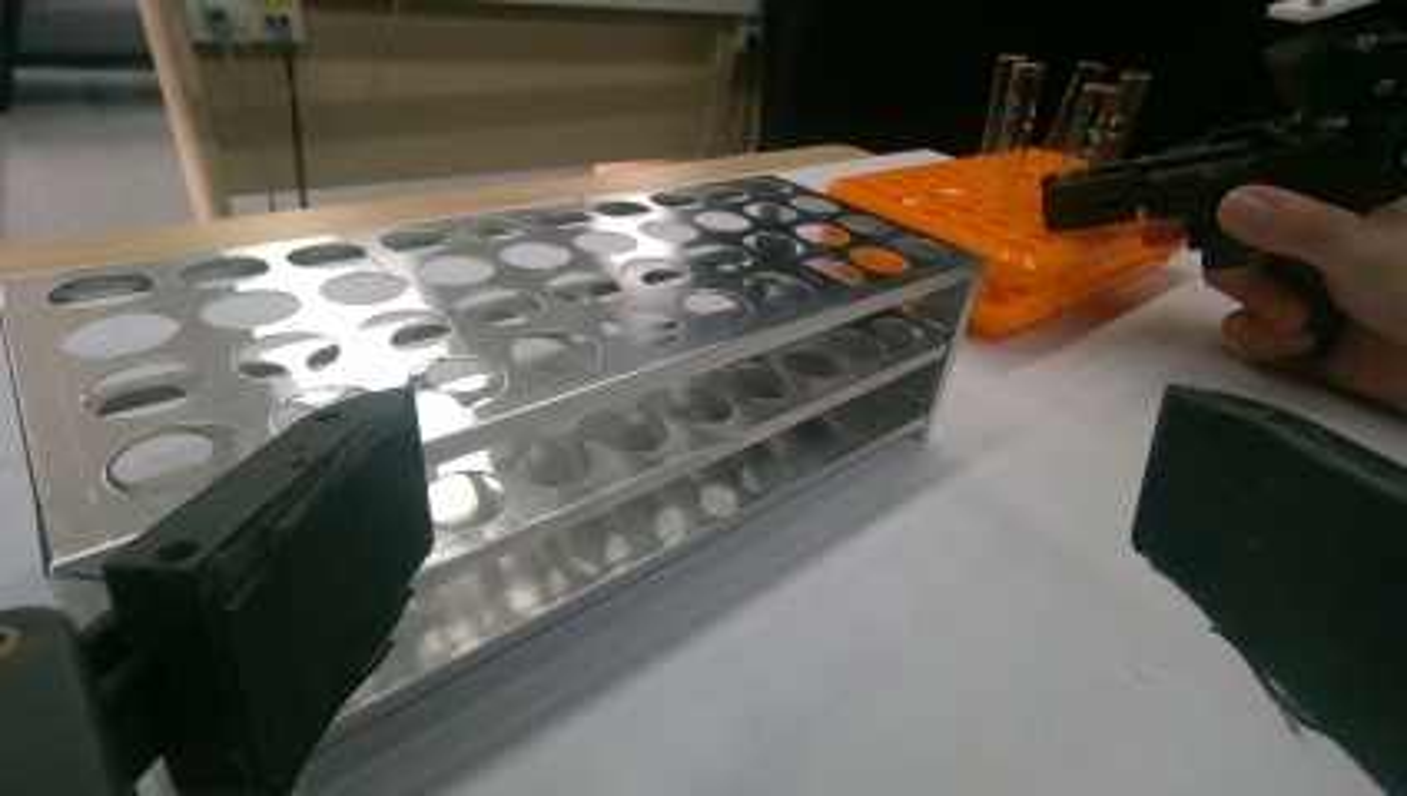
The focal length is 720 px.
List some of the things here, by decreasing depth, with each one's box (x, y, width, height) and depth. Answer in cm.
glass test tube: [1042, 60, 63, 93], 43.1 cm
glass test tube: [979, 53, 46, 103], 39.5 cm
glass test tube: [992, 60, 53, 103], 38.7 cm
metal test tube rack: [3, 176, 979, 564], 15.1 cm

